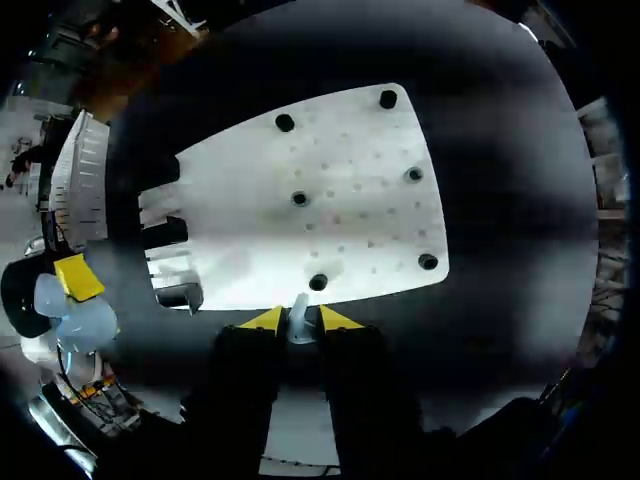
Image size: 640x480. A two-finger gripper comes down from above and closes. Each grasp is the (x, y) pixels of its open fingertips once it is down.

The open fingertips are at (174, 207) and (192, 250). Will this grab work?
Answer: Yes

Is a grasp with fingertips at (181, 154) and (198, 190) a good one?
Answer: No

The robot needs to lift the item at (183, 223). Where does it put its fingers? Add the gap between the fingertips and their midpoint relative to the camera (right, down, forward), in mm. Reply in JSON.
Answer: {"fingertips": [[168, 212], [176, 255]], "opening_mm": 43, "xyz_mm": [-131, 1, 174]}

